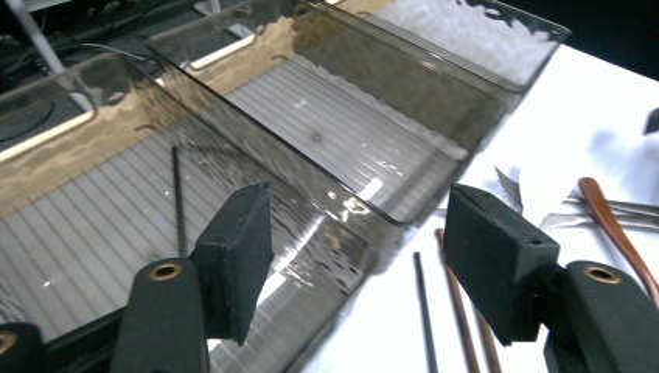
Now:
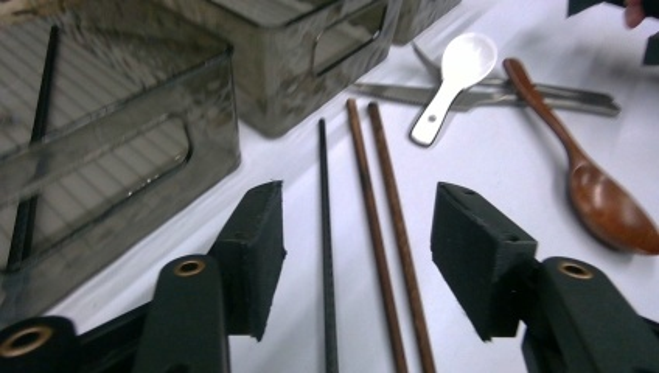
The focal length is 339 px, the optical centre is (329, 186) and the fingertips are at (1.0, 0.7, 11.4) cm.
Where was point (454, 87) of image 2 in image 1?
[537, 216]
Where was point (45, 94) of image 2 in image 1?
[181, 227]
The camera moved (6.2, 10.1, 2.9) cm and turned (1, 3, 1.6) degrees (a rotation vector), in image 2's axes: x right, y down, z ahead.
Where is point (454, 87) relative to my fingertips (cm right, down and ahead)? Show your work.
Same point in image 1: (537, 216)
Lens distortion: small
With the camera's turn undone = (537, 216) rotated by (-1, -3, -1.6) degrees = (514, 216)
Parallax in y = 216 - 87 = 129 px
Pixels from centre = 216 - 186 = 30 px
Depth = (focal length * move down - pixels from centre * move ahead) / parallax = (339 * 10.1 - 30 * 2.9) / 129 = (3423.9 - 87) / 129 = 3336.9 / 129 = 25.9 cm
Right of the camera = (x - centre x) * depth / focal length = (454 - 329) * 25.9 / 339 = 9.6 cm
Down from the camera = (y - centre y) * depth / focal length = (87 - 186) * 25.9 / 339 = -7.6 cm
Offset = (right, down, depth) - fingertips = (9.6, -7.6, 25.9) - (1.0, 0.7, 11.4) = (8.6, -8.3, 14.5) cm
Would closing now pinch that exact spot? no
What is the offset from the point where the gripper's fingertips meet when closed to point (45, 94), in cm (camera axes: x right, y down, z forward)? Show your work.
Same point in image 1: (181, 227)
Lens distortion: small
With the camera's turn undone = (181, 227) rotated by (-1, -3, -1.6) degrees = (160, 239)
Parallax in y = 239 - 94 = 145 px
Pixels from centre = 239 - 186 = 53 px
Depth = (focal length * move down - pixels from centre * move ahead) / parallax = (339 * 10.1 - 53 * 2.9) / 145 = (3423.9 - 153.7) / 145 = 3270.2 / 145 = 22.6 cm
Right of the camera: about -19.2 cm
Down from the camera: about -6.3 cm
Offset = (right, down, depth) - fingertips = (-19.2, -6.3, 22.6) - (1.0, 0.7, 11.4) = (-20.2, -7.0, 11.2) cm
Would closing now pinch that exact spot? no
